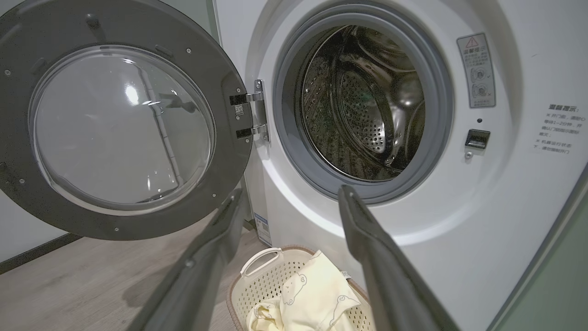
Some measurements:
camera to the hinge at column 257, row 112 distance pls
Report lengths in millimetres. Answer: Close to 519 millimetres.
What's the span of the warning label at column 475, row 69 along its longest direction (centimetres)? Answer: 8.2 centimetres, roughly.
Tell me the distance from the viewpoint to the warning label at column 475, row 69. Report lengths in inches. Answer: The depth is 9.6 inches.
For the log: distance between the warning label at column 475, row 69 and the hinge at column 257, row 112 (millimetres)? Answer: Looks like 397 millimetres.
